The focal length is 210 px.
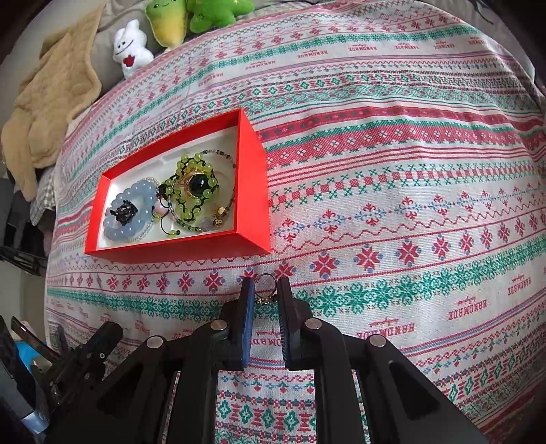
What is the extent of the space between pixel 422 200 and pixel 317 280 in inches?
3.84

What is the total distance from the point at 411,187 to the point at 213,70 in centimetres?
28.4

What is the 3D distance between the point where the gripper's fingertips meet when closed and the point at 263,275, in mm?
20

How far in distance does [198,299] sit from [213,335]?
3.69 inches

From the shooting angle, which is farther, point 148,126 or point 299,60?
point 148,126

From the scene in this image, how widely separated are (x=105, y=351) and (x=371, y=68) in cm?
40.9

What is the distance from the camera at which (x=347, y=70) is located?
0.591 ft

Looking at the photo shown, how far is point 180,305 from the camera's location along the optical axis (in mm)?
162

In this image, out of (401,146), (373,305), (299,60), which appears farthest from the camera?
(299,60)

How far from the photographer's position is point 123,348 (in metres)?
0.16

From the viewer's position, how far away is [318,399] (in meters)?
0.05

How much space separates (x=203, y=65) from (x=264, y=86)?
0.433 ft

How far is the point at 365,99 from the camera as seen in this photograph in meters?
0.15

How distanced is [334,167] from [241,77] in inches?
7.19

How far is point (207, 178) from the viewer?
5.15 inches

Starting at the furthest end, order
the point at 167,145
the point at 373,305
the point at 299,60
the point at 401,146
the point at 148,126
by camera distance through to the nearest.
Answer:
the point at 148,126
the point at 299,60
the point at 167,145
the point at 401,146
the point at 373,305

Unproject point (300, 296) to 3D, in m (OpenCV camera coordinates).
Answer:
(0.021, 0.042, 0.127)

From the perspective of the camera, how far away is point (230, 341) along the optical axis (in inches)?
2.86

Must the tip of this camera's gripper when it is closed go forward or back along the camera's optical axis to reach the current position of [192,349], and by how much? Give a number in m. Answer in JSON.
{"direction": "back", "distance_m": 0.066}

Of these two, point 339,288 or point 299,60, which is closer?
point 339,288

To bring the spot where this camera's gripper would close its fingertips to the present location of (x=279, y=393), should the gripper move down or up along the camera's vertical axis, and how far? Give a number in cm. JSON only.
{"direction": "down", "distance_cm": 7.8}

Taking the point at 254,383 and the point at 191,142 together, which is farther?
the point at 191,142

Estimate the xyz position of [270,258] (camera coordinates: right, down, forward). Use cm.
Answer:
(0.2, 2.0, 15.1)

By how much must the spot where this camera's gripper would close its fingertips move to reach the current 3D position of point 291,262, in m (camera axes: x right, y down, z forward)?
(0.016, -0.015, 0.013)

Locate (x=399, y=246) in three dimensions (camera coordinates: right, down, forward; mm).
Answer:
(85, 10, 116)

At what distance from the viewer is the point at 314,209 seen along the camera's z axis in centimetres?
14.9

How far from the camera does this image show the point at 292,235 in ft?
0.50
